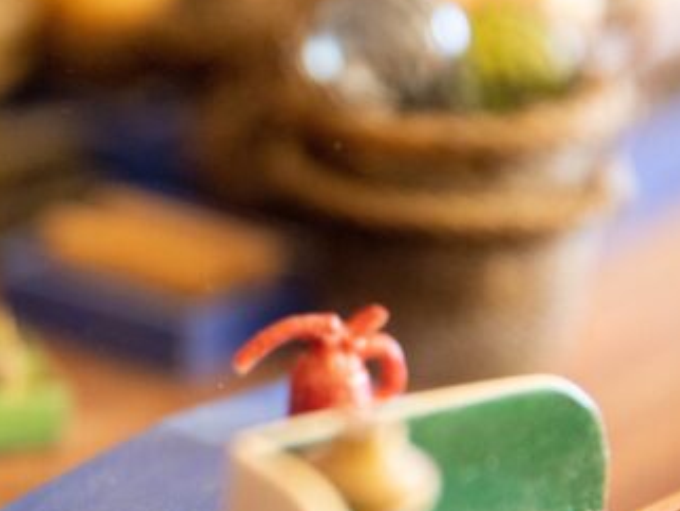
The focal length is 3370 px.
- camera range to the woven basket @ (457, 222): 9.1in
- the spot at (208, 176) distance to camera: 10.6in
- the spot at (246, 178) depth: 10.3in
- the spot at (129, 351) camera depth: 9.5in
